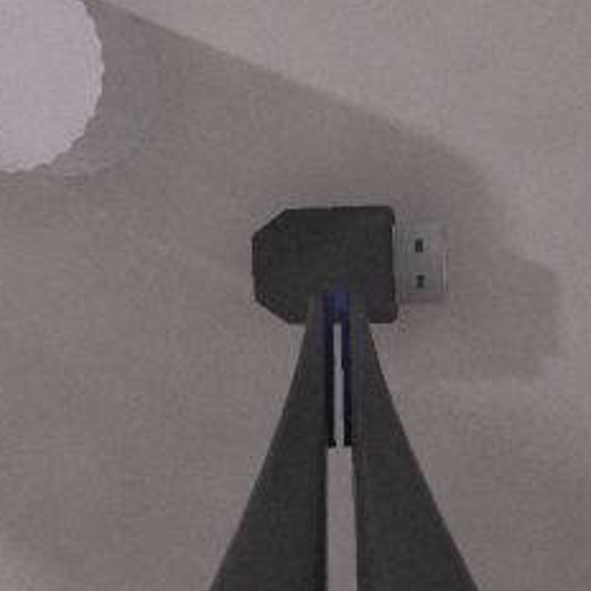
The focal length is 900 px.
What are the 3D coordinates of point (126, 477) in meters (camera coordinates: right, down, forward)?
(-0.033, 0.035, 0.180)

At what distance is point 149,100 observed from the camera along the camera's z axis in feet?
0.545

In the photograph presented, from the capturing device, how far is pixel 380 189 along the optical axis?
0.530 ft

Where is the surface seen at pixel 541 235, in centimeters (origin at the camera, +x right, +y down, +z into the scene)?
(4.3, -1.1, 15.6)

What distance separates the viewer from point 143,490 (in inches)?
7.06

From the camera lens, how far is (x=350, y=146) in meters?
0.162

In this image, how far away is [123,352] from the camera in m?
0.177

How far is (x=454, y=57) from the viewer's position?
0.156 metres

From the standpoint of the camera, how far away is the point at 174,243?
17.2 cm

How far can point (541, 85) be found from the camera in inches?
6.01
